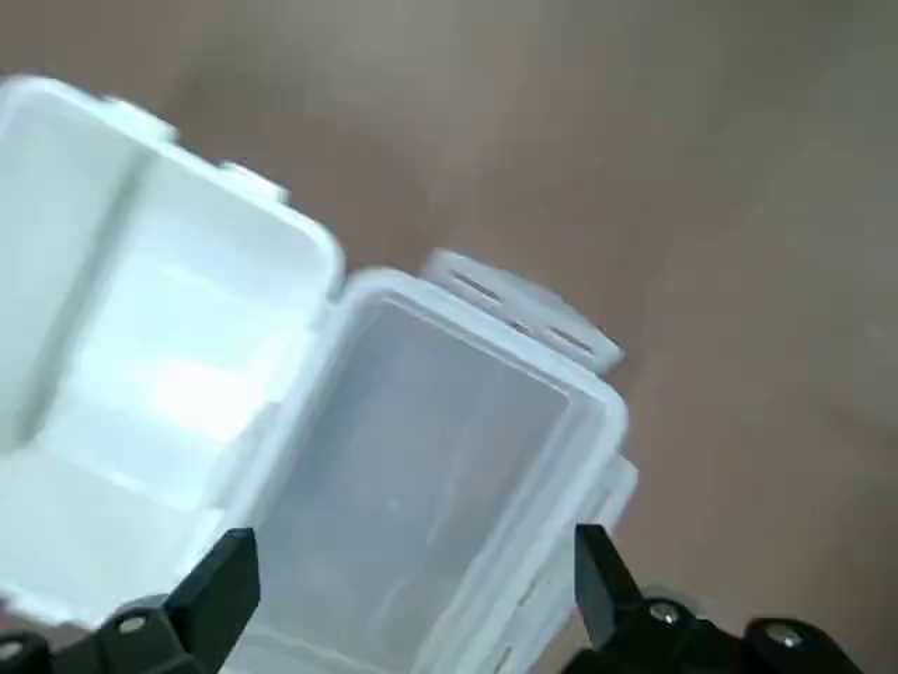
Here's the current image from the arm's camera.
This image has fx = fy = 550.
(1) how far do I still have to push forward to be even with the box at [155, 364]
I need it in centimeters. Digits only.
Solution: 18.0
(2) Tell me whether the box at [155, 364] sits left of the fingers.
Solution: yes
(3) What is the fingertip distance to the lid at [421, 450], in centimeters? Digits only.
Solution: 20.6
(4) Which direction along the image's vertical axis must the gripper shift to point at the box at [155, 364]?
Solution: up
